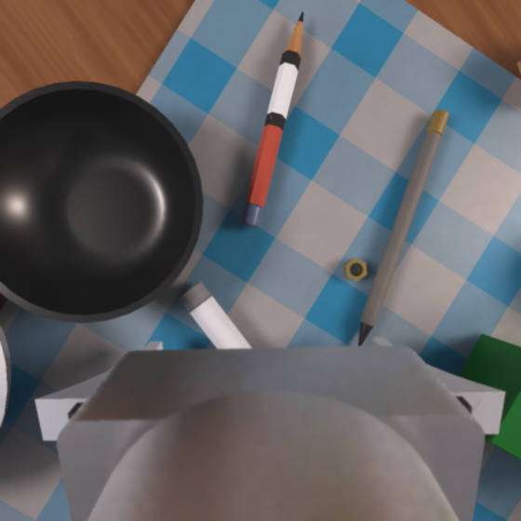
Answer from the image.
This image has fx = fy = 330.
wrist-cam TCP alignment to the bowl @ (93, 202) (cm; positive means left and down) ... (8.0, -6.2)
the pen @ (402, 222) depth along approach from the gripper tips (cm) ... 2.1
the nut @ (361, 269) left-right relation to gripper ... right
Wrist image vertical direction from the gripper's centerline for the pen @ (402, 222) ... up
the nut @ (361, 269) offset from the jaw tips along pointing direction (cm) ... 2.0
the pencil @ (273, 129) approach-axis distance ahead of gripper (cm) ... 2.5
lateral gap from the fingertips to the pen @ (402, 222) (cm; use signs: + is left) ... -6.3
